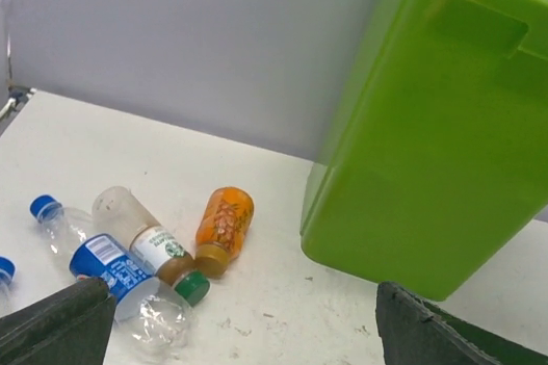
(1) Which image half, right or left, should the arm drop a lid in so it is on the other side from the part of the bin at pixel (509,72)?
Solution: left
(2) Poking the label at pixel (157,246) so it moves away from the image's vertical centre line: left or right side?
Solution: right
